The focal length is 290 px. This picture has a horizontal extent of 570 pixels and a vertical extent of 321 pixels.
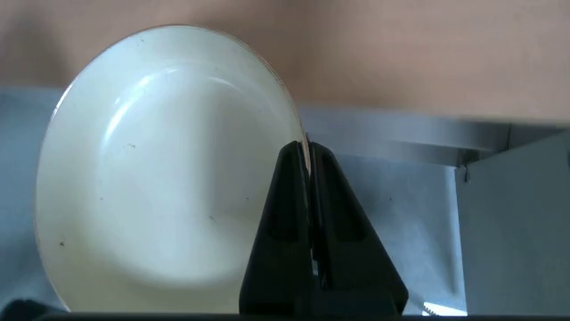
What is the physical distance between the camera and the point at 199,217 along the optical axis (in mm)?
156

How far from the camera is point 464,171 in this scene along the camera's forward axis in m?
0.65

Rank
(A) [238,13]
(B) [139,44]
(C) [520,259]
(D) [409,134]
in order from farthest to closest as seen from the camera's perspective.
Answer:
(D) [409,134], (C) [520,259], (A) [238,13], (B) [139,44]

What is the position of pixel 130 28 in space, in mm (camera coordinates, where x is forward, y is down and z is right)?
(256, -114, -135)

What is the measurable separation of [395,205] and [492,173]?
0.43 meters

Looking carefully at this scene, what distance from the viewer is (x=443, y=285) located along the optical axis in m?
0.82

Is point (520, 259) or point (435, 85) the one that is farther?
point (520, 259)

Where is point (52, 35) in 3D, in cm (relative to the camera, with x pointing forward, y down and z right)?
(28.8, -12.2, -22.8)

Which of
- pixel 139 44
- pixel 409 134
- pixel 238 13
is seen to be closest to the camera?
pixel 139 44

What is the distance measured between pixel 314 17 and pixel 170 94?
0.375 feet

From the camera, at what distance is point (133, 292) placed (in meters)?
0.15

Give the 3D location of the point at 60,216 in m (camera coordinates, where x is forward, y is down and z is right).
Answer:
(0.148, 0.029, -0.114)

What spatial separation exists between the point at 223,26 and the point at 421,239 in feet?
2.75

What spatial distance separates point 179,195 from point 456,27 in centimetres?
18.9

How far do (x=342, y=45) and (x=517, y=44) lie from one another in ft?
0.32

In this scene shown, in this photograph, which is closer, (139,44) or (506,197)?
(139,44)

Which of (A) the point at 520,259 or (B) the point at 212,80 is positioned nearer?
(B) the point at 212,80

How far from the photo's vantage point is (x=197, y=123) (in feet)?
0.52

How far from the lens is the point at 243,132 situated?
5.90 inches

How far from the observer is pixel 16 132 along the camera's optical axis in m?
0.52

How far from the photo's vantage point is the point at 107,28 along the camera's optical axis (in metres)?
0.27

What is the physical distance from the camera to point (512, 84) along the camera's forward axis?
16.2cm

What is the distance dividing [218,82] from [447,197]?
2.820 feet
